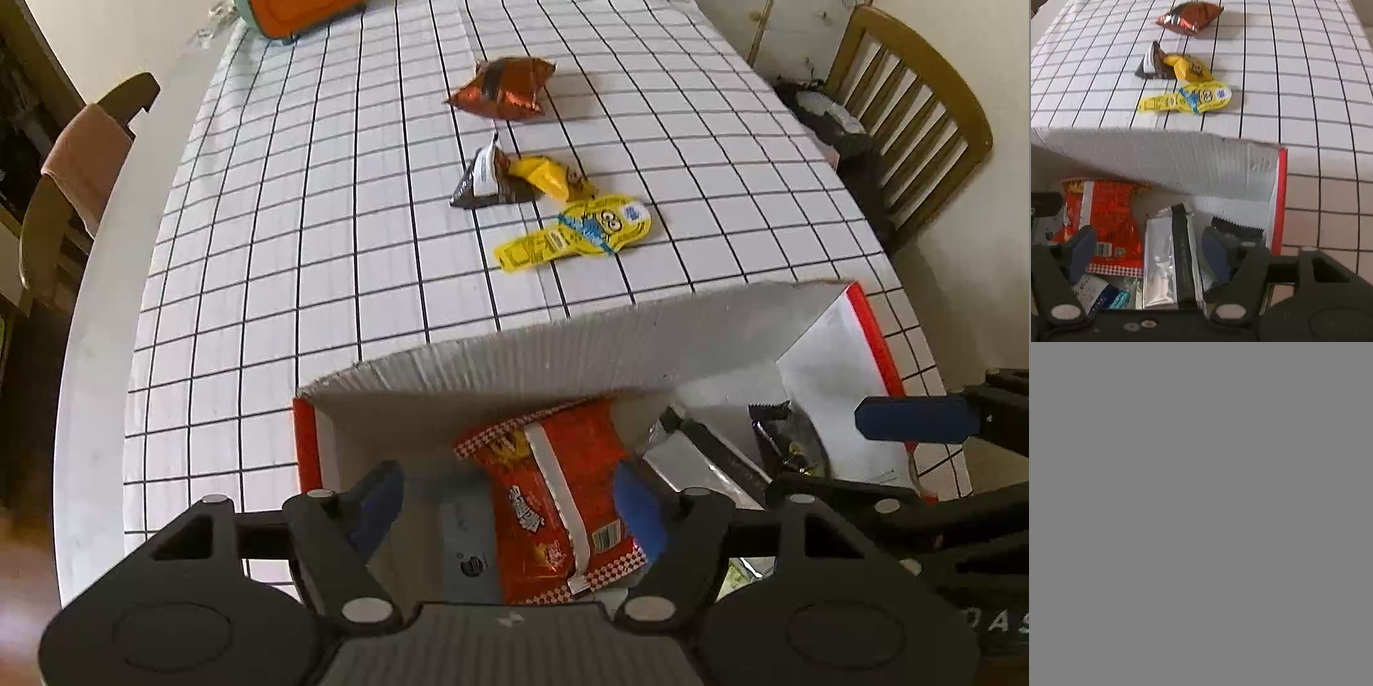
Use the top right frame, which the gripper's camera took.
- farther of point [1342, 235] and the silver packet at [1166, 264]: Point [1342, 235]
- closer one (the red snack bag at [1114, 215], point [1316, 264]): Point [1316, 264]
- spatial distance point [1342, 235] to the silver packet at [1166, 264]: 178 mm
